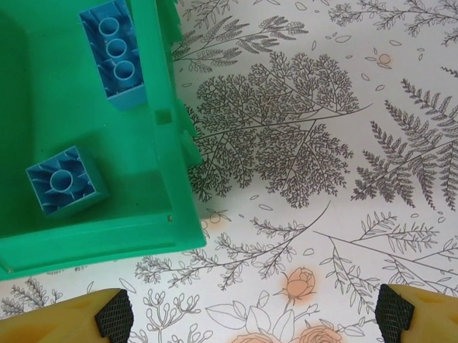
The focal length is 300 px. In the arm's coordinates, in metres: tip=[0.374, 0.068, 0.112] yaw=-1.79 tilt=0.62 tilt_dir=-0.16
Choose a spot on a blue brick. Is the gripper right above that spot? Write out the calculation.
Blue brick: at (107, 23)
Spot straight below the gripper: (258, 270)
Offset right in the picture ≈ -0.093 m
Offset up in the picture ≈ 0.155 m
Picture right, in the arm's axes = (cos(yaw), sin(yaw)) = (cos(-1.79), sin(-1.79)) = (-0.217, -0.976)
Picture up, in the arm's axes = (-sin(yaw), cos(yaw)) = (0.976, -0.217)
Move = offset right × picture right + offset up × picture up = -0.093 × (-0.217, -0.976) + 0.155 × (0.976, -0.217) = (0.171, 0.057) m
Goal = tip + move = (0.374, 0.068) + (0.171, 0.057) = (0.545, 0.125) m
Length of the move = √(0.171² + 0.057²) = 0.180 m
Lined up (within 0.02 m)? 0.180 ≥ 0.02, so no
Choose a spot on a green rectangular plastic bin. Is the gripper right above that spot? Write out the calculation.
Green rectangular plastic bin: at (56, 108)
Spot straight below the gripper: (258, 270)
Offset right in the picture ≈ -0.136 m
Offset up in the picture ≈ 0.108 m
Picture right, in the arm's axes = (cos(yaw), sin(yaw)) = (cos(-1.79), sin(-1.79)) = (-0.217, -0.976)
Picture up, in the arm's axes = (-sin(yaw), cos(yaw)) = (0.976, -0.217)
Move = offset right × picture right + offset up × picture up = -0.136 × (-0.217, -0.976) + 0.108 × (0.976, -0.217) = (0.135, 0.109) m
Goal = tip + move = (0.374, 0.068) + (0.135, 0.109) = (0.509, 0.177) m
Length of the move = √(0.135² + 0.109²) = 0.174 m
Lined up (within 0.02 m)? 0.174 ≥ 0.02, so no
